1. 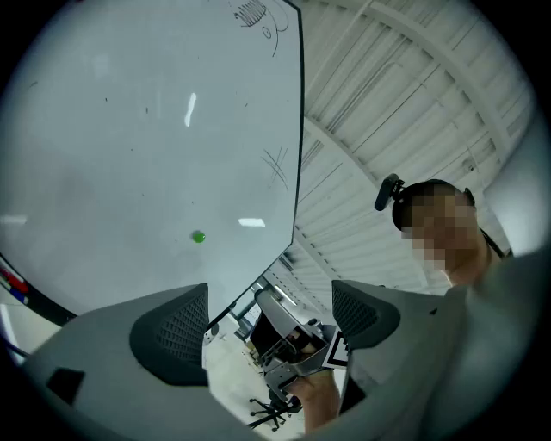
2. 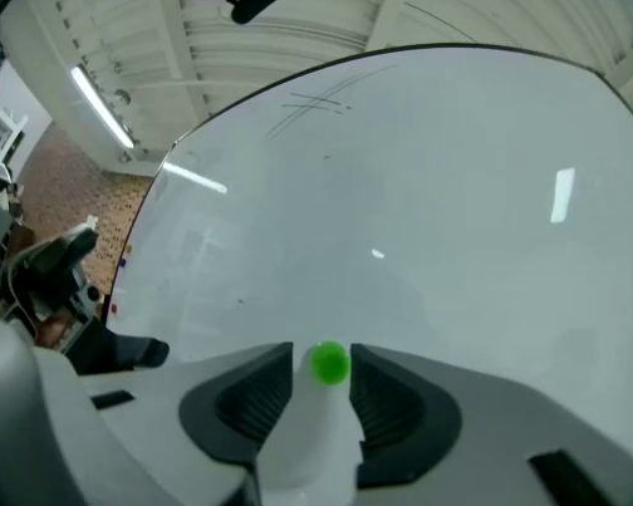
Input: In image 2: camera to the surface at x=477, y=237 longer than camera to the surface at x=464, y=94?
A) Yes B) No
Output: B)
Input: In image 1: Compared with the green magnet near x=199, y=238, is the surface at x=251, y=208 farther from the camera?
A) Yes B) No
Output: A)
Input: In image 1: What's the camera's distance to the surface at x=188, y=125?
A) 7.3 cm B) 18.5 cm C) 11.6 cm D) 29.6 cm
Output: B)
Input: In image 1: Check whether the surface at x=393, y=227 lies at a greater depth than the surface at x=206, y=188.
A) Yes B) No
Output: A)
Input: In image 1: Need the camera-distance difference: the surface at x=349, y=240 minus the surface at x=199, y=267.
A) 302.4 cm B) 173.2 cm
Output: B)
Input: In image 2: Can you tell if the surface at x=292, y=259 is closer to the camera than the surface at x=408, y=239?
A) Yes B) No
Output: B)
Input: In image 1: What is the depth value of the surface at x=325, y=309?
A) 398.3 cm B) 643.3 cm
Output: A)
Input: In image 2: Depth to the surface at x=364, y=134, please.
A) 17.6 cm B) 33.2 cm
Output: A)
